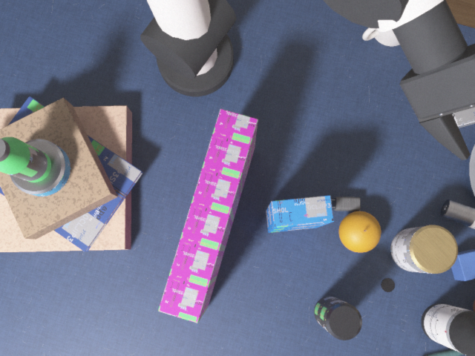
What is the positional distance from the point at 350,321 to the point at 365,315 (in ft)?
0.473

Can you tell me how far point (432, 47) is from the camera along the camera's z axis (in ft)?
1.662

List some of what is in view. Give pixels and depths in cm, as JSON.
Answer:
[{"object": "can", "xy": [338, 317], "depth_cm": 74.7}, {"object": "box", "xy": [210, 217], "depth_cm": 70.2}]

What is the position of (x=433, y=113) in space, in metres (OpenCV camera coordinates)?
(0.210, -0.069, 0.553)

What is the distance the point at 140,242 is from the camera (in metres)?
0.899

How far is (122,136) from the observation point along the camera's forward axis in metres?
0.879

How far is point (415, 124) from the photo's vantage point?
92.6cm

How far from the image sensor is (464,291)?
2.892ft

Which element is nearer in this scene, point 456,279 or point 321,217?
point 321,217

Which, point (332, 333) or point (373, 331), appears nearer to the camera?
point (332, 333)

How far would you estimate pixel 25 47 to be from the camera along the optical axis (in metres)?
0.954

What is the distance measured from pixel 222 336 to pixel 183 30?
50.3cm

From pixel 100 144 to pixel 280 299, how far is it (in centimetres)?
40.3

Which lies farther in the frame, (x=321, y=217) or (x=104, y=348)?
(x=104, y=348)

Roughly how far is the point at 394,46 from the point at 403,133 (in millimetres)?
166

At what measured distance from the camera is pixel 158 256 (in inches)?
35.24

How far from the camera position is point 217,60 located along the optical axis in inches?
35.85

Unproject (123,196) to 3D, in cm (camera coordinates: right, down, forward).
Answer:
(-18.8, 3.0, 84.8)
